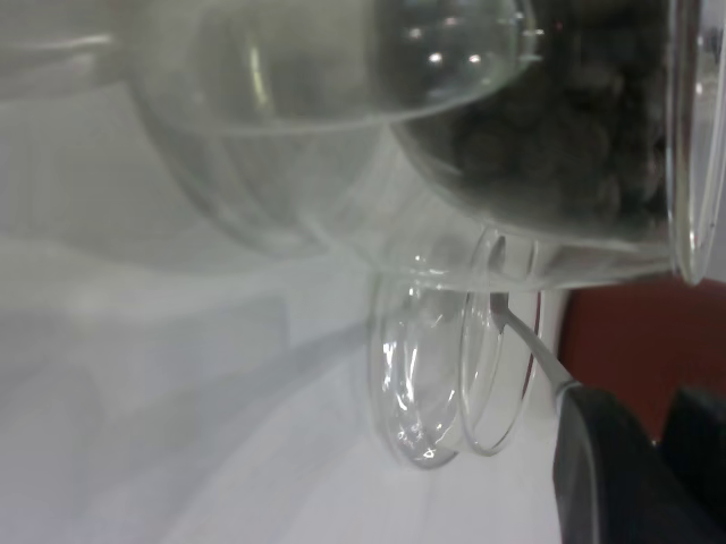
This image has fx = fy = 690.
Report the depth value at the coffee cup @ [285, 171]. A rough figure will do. 15 cm.
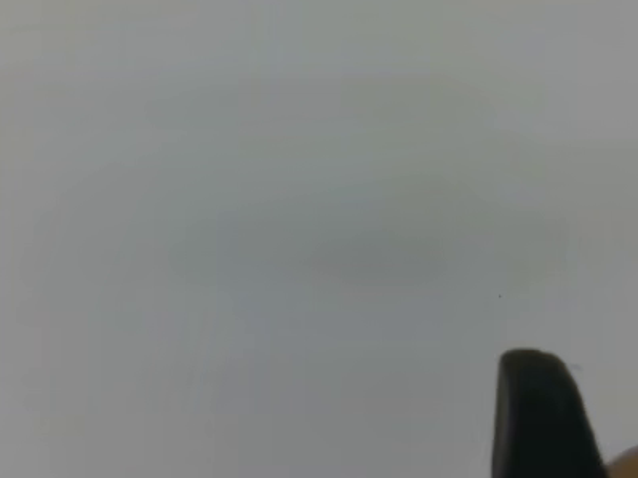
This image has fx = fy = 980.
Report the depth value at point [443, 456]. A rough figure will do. 44 cm.
